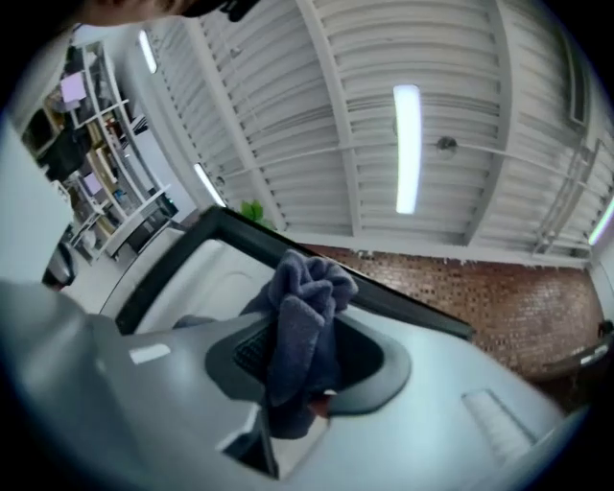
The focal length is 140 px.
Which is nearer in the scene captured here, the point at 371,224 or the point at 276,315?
the point at 276,315

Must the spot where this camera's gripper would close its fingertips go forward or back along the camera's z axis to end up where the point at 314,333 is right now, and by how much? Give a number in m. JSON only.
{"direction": "back", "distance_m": 0.027}

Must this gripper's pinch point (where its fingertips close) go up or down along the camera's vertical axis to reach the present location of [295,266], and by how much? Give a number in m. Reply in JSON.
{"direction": "up", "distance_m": 0.035}

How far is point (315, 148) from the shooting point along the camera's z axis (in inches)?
65.51

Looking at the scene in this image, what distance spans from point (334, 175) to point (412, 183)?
3.295ft

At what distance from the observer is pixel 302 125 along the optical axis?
4.920 feet

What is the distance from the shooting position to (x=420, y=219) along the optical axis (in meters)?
1.73

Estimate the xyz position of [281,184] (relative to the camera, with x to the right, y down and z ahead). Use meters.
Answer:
(-0.433, -0.911, 2.299)

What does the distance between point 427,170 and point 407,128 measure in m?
0.76

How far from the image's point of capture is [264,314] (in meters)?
0.09

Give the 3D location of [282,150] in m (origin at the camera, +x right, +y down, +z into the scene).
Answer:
(-0.356, -1.269, 1.848)

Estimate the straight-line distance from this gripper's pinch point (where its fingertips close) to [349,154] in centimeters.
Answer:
169.8

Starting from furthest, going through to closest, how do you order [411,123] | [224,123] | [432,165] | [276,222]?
[276,222] → [224,123] → [432,165] → [411,123]

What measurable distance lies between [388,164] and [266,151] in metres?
1.72

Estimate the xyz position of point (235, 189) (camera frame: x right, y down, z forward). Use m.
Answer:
(-1.535, -1.063, 2.803)

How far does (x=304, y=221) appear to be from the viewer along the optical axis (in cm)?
271.1

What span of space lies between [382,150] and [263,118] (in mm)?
1593

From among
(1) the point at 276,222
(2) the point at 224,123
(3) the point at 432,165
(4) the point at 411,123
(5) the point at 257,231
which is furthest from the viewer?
(1) the point at 276,222

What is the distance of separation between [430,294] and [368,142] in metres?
1.83

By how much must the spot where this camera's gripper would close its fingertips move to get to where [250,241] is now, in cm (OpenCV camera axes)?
(-5.3, -5.1, 4.1)

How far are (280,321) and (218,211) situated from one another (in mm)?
135

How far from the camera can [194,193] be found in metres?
2.95

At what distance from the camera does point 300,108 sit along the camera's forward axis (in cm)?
135.4

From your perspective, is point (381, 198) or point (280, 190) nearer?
point (381, 198)

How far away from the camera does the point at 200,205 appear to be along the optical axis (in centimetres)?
318.7

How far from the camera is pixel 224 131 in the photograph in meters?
1.89
